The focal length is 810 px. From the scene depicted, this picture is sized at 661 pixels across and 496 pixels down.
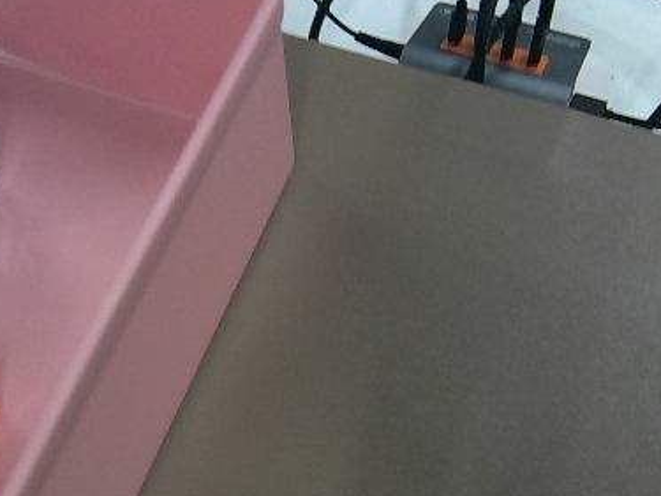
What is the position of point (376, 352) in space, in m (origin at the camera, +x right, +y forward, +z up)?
(0.017, 0.306, -0.039)

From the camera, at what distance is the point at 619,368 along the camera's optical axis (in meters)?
0.29

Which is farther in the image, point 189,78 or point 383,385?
point 189,78

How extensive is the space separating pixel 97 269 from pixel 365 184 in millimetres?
115

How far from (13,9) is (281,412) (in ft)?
0.66

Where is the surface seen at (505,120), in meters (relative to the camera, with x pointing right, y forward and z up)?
(0.073, 0.343, 0.053)

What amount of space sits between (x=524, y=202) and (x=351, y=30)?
195mm

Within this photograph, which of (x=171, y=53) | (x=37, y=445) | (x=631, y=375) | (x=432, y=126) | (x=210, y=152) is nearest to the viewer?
(x=37, y=445)

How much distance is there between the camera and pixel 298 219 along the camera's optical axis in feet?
1.09

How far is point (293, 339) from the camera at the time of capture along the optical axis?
0.31 metres

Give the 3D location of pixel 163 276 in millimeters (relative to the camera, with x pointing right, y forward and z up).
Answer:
(-50, 242, -8)

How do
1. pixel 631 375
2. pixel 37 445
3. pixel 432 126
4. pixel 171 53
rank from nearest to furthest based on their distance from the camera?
pixel 37 445 < pixel 631 375 < pixel 171 53 < pixel 432 126

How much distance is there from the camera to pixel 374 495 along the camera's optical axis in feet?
0.93

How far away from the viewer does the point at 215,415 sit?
0.30 metres

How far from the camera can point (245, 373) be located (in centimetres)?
30.8

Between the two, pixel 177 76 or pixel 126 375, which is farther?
pixel 177 76

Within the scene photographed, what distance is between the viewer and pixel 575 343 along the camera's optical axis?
300mm

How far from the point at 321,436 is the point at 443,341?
0.06m

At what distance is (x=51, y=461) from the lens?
0.690ft

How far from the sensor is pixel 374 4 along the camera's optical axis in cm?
51.7

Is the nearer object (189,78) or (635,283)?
(635,283)

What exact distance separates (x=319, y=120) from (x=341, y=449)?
14.1 centimetres

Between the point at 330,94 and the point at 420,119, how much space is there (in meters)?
0.04
